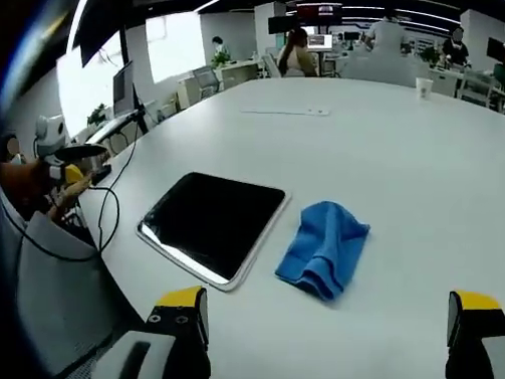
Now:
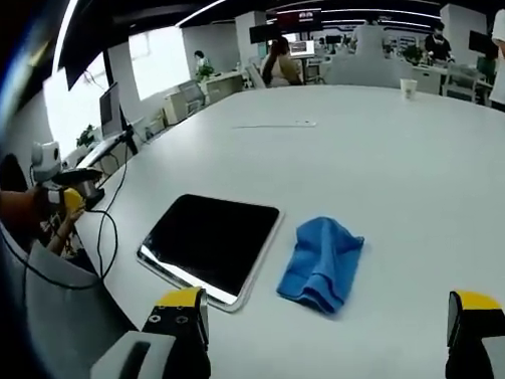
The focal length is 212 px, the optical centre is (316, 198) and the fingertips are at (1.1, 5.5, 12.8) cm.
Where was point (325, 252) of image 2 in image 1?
[328, 236]
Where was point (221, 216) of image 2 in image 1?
[226, 195]
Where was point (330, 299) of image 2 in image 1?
[331, 284]
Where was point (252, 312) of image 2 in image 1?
[249, 293]
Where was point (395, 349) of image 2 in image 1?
[393, 344]
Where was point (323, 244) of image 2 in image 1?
[328, 229]
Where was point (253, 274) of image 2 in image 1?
[252, 255]
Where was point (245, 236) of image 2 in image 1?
[248, 216]
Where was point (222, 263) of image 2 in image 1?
[221, 243]
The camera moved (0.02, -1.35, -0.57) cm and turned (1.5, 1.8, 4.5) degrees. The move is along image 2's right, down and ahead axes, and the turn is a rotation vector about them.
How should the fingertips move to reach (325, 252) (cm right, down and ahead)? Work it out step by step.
In image 1: (328, 236)
Lens distortion: too large to triangulate
Estimated depth ≈ 21.9 cm
Right of the camera = (x - centre x) * depth / focal length = (325 - 316) * 21.9 / 212 = 0.9 cm
Down from the camera = (y - centre y) * depth / focal length = (252 - 198) * 21.9 / 212 = 5.6 cm
From the fingertips = (right, down, depth) - fingertips = (0.9, 5.6, 21.9) - (1.1, 5.5, 12.8) = (-0.2, 0.1, 9.1) cm
Between the fingers? no
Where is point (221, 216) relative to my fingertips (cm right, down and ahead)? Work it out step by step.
In image 1: (226, 195)
Lens distortion: small
With the camera's turn undone = (226, 195) rotated by (-1.5, -1.8, -4.5) degrees = (218, 208)
Shift in y = 208 - 216 = -8 px, too small to triangulate
Estimated depth ≈ 30.2 cm
Right of the camera ≈ -14.6 cm
Down from the camera ≈ 2.8 cm
From the fingertips = (right, down, depth) - fingertips = (-14.6, 2.8, 30.2) - (1.1, 5.5, 12.8) = (-15.7, -2.7, 17.4) cm
Between the fingers? no
